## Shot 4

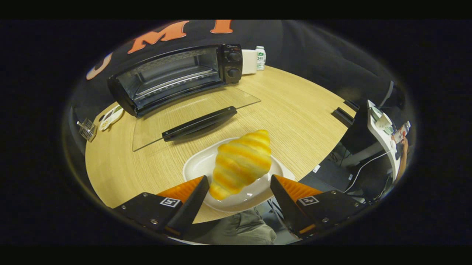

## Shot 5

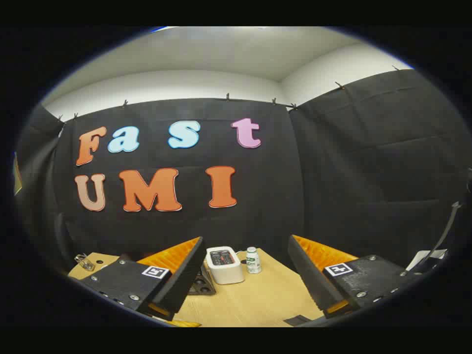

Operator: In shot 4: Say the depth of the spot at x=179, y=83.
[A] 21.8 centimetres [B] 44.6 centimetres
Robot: A
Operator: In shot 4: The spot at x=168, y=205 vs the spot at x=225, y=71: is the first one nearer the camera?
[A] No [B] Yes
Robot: B
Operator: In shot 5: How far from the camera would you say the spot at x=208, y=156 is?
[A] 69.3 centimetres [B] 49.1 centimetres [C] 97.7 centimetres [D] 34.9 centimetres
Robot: A
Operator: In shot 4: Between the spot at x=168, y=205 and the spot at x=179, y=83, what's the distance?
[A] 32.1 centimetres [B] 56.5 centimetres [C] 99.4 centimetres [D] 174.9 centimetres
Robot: A
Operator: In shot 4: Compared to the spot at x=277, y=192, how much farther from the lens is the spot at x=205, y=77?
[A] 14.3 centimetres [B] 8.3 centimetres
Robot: A
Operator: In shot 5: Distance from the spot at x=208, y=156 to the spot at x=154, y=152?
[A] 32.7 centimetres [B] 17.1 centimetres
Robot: A
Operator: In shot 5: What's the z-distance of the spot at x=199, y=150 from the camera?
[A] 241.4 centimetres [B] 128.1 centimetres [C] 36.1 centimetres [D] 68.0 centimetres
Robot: D
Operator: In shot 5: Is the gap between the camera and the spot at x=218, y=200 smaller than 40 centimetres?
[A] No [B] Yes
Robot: A
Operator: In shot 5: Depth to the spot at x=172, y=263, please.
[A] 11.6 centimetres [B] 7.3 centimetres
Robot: B
